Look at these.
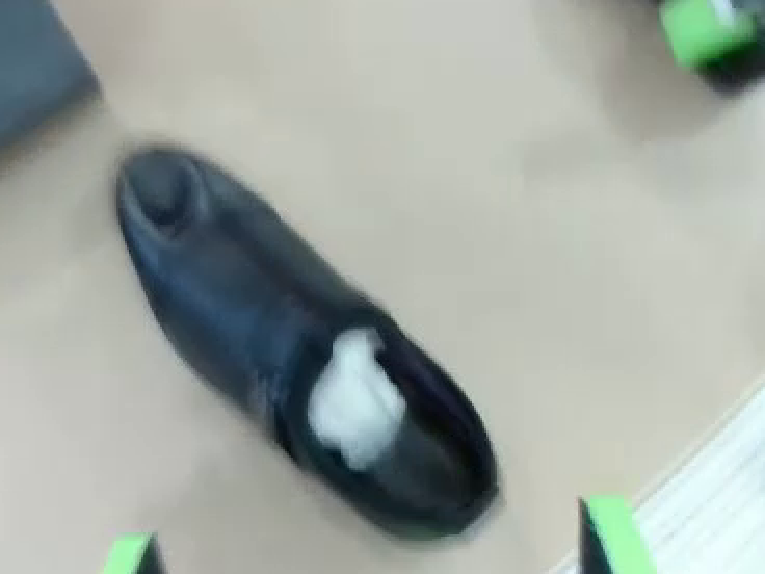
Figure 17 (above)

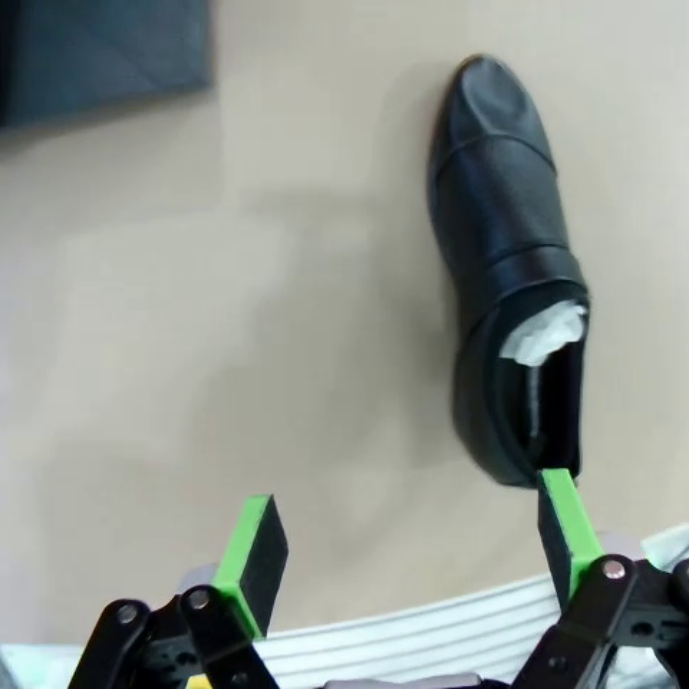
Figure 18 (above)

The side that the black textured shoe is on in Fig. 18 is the right.
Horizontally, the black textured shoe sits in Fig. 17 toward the left.
